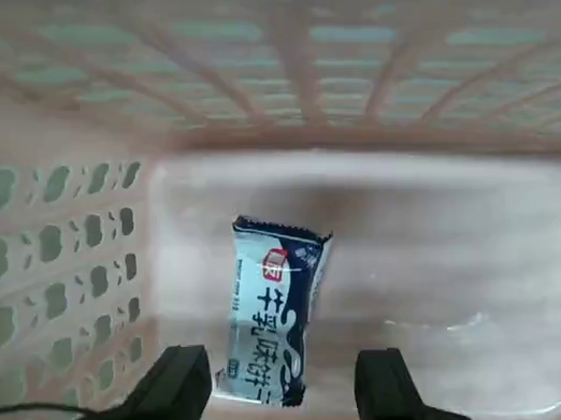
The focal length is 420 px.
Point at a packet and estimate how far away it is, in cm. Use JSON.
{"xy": [274, 313], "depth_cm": 19.9}
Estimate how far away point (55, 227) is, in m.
0.150
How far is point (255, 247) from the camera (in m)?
0.200
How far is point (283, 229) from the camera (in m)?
0.204
